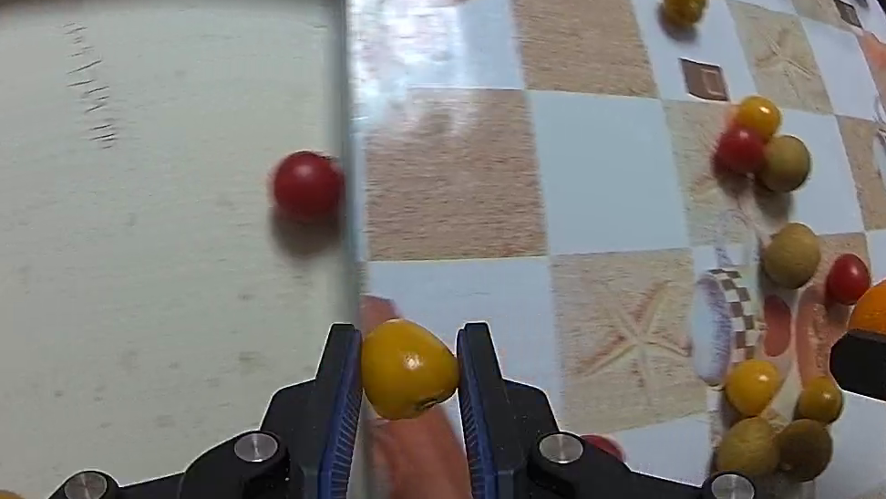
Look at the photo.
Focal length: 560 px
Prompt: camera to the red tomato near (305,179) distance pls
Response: 17.0 centimetres.

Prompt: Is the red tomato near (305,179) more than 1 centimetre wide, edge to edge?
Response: Yes.

